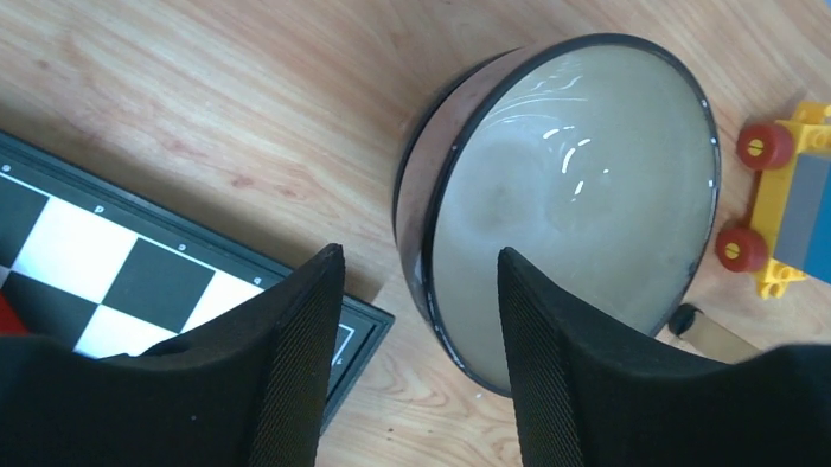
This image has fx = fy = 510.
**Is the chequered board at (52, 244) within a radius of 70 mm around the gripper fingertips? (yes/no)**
No

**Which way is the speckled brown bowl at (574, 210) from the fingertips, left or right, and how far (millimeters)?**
Right: 61 mm

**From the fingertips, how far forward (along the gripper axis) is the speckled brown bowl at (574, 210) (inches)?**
1.8 in

